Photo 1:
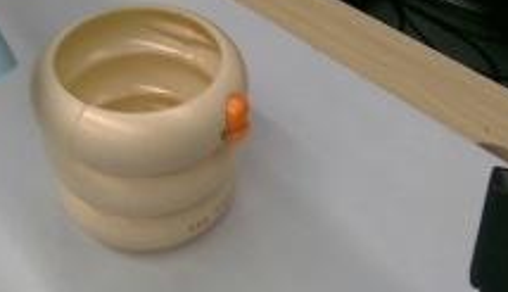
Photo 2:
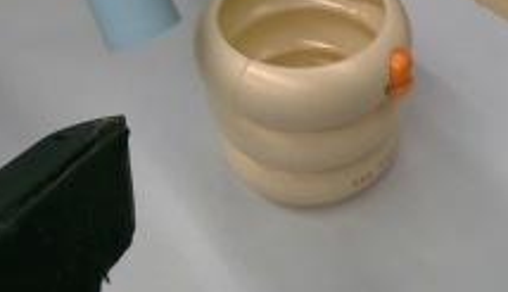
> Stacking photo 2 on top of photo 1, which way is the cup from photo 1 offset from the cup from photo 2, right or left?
Left
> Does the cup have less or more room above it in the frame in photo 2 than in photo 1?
Less
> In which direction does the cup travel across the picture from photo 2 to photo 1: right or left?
Left
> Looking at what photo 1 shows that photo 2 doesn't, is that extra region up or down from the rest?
Up
